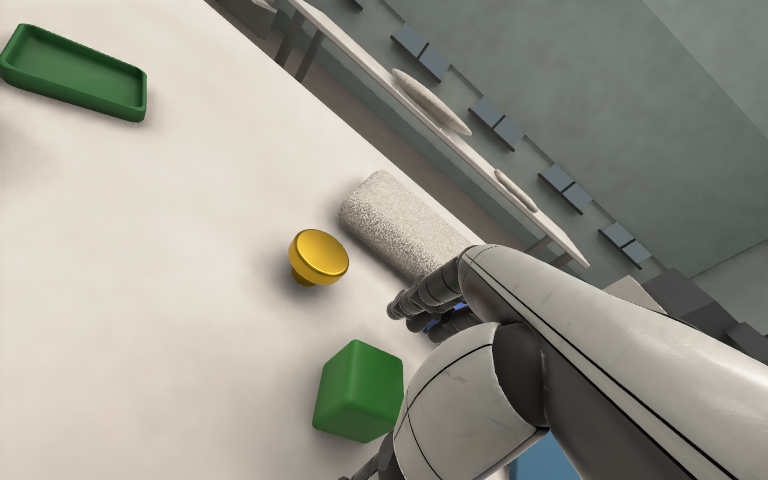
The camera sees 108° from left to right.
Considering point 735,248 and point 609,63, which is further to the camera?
point 735,248

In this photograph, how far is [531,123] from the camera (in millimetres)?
4384

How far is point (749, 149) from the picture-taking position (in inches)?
154.97

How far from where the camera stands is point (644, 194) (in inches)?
175.93

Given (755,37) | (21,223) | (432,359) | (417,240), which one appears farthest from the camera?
(755,37)

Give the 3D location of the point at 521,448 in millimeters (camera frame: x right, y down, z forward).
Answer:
(43, 66, 89)

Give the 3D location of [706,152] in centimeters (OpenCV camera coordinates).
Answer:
(463.8, -125.8, 405.8)

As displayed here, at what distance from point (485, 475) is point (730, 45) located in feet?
20.169

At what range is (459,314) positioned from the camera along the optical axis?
0.251 metres

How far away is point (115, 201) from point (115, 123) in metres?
0.107

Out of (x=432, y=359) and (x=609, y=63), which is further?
(x=609, y=63)

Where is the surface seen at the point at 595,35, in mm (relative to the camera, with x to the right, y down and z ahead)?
(2826, -2732, 3770)

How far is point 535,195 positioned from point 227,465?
5.559 metres

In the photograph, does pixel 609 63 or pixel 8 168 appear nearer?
pixel 8 168

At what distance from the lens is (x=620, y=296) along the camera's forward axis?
244.1cm

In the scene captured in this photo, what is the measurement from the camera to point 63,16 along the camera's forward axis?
32.5 centimetres

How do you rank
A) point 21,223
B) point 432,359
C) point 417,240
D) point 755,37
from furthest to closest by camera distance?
point 755,37
point 417,240
point 21,223
point 432,359

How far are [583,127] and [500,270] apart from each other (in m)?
5.362

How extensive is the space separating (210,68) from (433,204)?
1.694 ft

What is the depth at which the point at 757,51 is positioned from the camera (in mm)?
3557

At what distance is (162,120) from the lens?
1.027 feet

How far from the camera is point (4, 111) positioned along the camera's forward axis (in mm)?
214

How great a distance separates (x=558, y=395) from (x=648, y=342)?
0.99 inches
